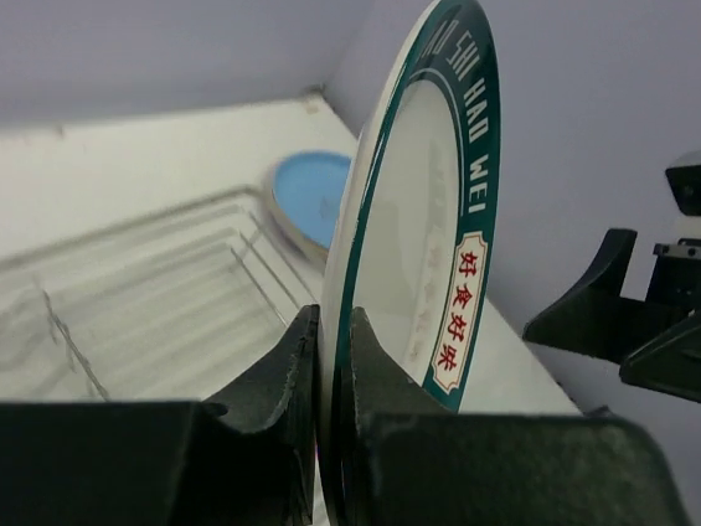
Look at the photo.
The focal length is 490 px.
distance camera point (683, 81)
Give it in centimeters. It's roughly 56.9 centimeters from the lens.
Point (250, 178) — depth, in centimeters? Around 67.1 centimeters.
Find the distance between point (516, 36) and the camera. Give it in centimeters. Roughly 67.4 centimeters.
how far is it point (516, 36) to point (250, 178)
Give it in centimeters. My estimate is 42.5 centimeters.
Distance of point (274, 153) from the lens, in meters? Looks like 0.726 meters.
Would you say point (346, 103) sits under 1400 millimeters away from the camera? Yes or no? Yes
